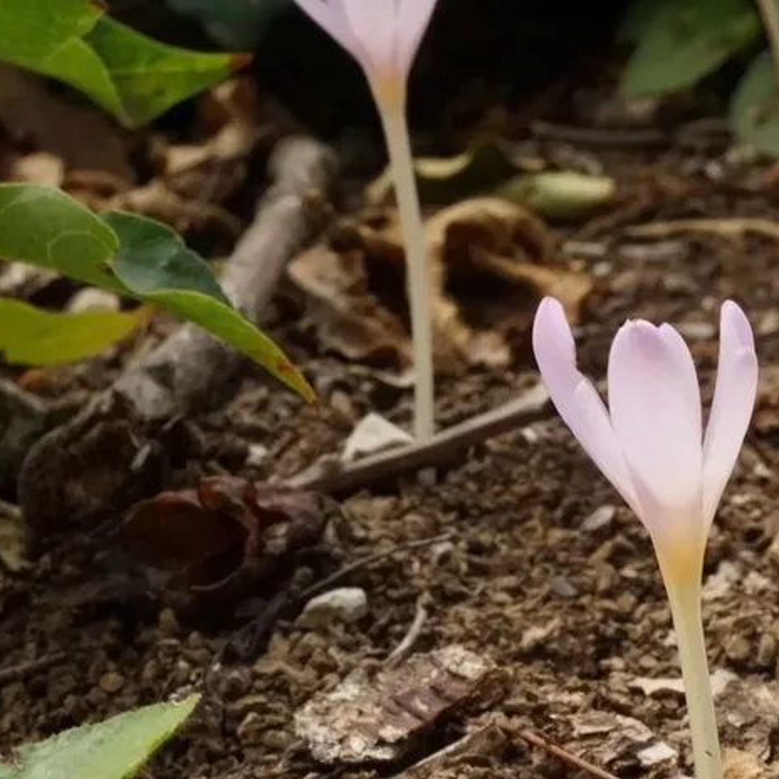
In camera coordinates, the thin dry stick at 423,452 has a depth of 598mm.
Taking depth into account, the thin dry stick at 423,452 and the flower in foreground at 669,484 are 177mm apart.
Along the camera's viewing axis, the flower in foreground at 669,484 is 430mm out.
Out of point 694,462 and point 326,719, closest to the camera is point 694,462.
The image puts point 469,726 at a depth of 506mm.
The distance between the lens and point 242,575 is 542mm.
